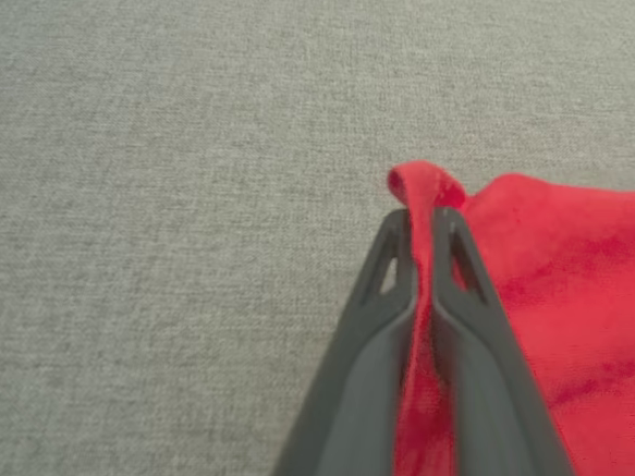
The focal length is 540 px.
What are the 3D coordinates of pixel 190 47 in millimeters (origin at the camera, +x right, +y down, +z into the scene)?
(-47, -72, 204)

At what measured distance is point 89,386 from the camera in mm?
130

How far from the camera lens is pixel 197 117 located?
18.1 centimetres

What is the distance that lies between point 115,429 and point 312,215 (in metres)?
0.070

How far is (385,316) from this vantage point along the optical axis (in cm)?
7.8

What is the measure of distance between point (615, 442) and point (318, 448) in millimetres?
91

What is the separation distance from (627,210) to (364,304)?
104 millimetres

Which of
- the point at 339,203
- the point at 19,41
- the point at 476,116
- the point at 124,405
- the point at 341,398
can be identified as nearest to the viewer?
the point at 341,398

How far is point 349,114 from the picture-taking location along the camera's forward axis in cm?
18.1

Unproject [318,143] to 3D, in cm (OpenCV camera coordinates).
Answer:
(0.1, -3.1, 17.3)

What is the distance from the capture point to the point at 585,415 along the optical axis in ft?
0.395

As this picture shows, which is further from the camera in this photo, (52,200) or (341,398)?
(52,200)

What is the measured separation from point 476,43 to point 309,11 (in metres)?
0.072

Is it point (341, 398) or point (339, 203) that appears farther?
point (339, 203)

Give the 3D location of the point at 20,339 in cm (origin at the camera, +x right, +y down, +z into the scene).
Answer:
(-6.9, 2.3, 13.7)

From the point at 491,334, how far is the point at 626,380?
0.245 feet

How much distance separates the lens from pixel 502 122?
179 mm

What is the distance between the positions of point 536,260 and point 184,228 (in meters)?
0.096

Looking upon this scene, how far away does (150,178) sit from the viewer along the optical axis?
16.5 centimetres

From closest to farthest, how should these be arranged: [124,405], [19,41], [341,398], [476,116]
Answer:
1. [341,398]
2. [124,405]
3. [476,116]
4. [19,41]

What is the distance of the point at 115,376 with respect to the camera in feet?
0.432

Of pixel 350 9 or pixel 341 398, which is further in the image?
pixel 350 9

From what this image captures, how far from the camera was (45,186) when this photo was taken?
0.164 m
